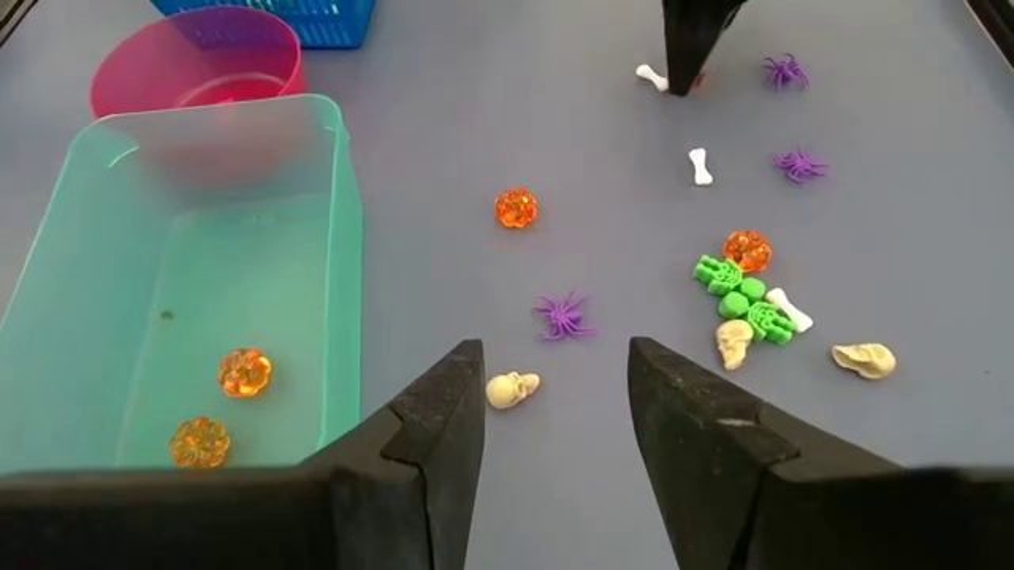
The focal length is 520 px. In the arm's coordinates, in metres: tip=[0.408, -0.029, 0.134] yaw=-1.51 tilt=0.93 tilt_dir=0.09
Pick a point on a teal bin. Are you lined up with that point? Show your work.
Teal bin: pixel (343, 189)
Spot straight below the gripper: (539, 495)
Error right in the picture ≈ -0.093 m
Error up in the picture ≈ 0.130 m
Picture right, in the arm's axes = (cos(yaw), sin(yaw)) = (cos(-1.51), sin(-1.51)) = (0.061, -0.998)
Picture up, in the arm's axes = (-sin(yaw), cos(yaw)) = (0.998, 0.061)
Move = error right × picture right + error up × picture up = -0.093 × (0.061, -0.998) + 0.130 × (0.998, 0.061) = (0.124, 0.101) m
Goal = tip + move = (0.408, -0.029) + (0.124, 0.101) = (0.532, 0.072) m
Distance to move = √(0.124² + 0.101²) = 0.160 m
Lined up (within 0.02 m)? 0.160 ≥ 0.02, so no
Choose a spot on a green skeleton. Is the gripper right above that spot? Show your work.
Green skeleton: pixel (742, 296)
Spot straight below the gripper: (539, 495)
Error right in the picture ≈ 0.102 m
Error up in the picture ≈ 0.088 m
Picture right, in the arm's axes = (cos(yaw), sin(yaw)) = (cos(-1.51), sin(-1.51)) = (0.061, -0.998)
Picture up, in the arm's axes = (-sin(yaw), cos(yaw)) = (0.998, 0.061)
Move = error right × picture right + error up × picture up = 0.102 × (0.061, -0.998) + 0.088 × (0.998, 0.061) = (0.094, -0.096) m
Goal = tip + move = (0.408, -0.029) + (0.094, -0.096) = (0.502, -0.125) m
Distance to move = √(0.094² + (-0.096)²) = 0.134 m
Lined up (within 0.02 m)? 0.134 ≥ 0.02, so no
